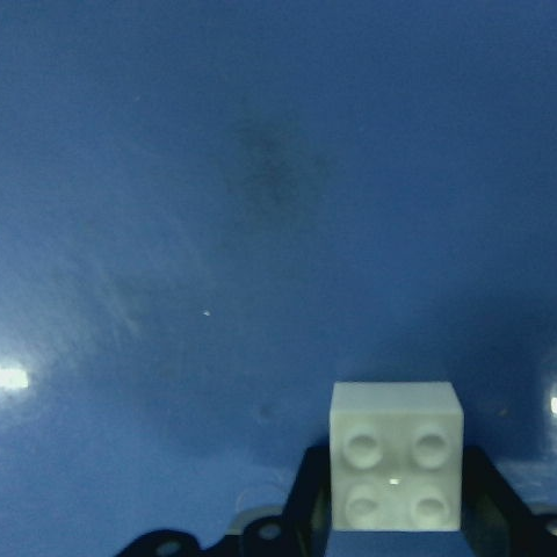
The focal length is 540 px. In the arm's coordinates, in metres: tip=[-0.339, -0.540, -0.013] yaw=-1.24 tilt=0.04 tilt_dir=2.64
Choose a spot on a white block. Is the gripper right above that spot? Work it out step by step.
White block: pixel (395, 454)
Going straight down, the gripper lands at: (399, 473)
Gap right in the picture ≈ -0.002 m
Gap up in the picture ≈ 0.019 m
Picture right, in the arm's axes = (cos(yaw), sin(yaw)) = (cos(-1.24), sin(-1.24)) = (0.325, -0.946)
Picture up, in the arm's axes = (-sin(yaw), cos(yaw)) = (0.946, 0.325)
Move = gap right × picture right + gap up × picture up = -0.002 × (0.325, -0.946) + 0.019 × (0.946, 0.325) = (0.017, 0.008) m
Target = tip + move = (-0.339, -0.540) + (0.017, 0.008) = (-0.322, -0.532) m
Distance to move = √(0.017² + 0.008²) = 0.019 m
Lined up (within 0.02 m)? 0.019 < 0.02, so yes
